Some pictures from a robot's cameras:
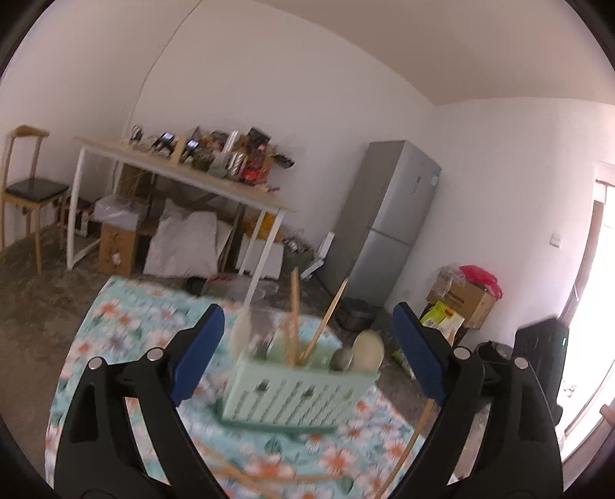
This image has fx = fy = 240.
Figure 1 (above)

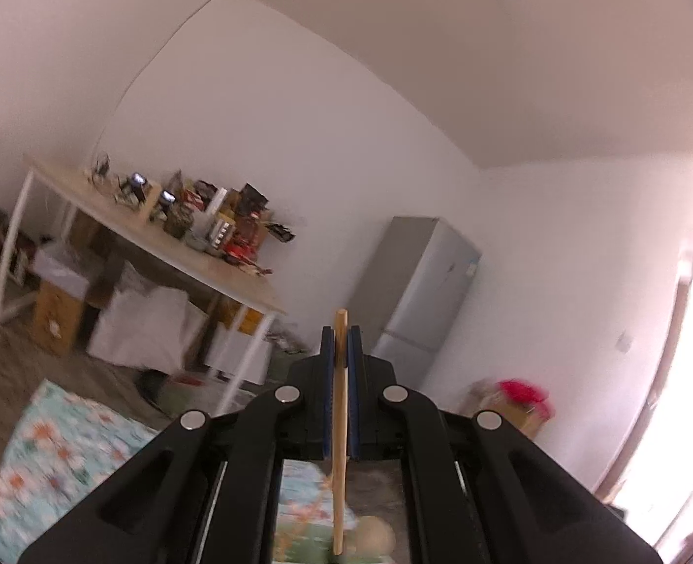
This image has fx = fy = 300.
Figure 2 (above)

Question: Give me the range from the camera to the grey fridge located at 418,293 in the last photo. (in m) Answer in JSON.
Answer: {"answer_m": 2.11}

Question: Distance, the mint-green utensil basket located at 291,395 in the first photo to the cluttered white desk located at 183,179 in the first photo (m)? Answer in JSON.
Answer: {"answer_m": 0.96}

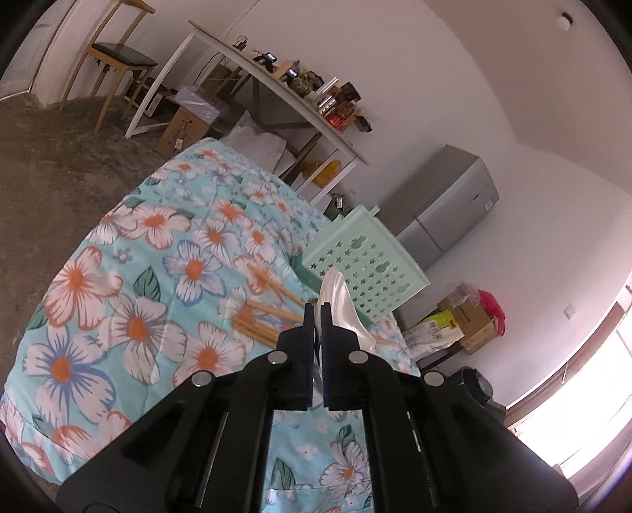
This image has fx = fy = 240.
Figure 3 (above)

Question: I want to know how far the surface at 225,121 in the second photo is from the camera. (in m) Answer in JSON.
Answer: {"answer_m": 1.93}

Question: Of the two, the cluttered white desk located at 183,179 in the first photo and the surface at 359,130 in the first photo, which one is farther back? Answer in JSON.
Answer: {"answer": "surface at 359,130 in the first photo"}

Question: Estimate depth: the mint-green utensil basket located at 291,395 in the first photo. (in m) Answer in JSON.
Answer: {"answer_m": 0.24}

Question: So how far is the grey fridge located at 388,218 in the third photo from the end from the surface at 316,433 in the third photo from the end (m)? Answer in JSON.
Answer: {"answer_m": 1.98}

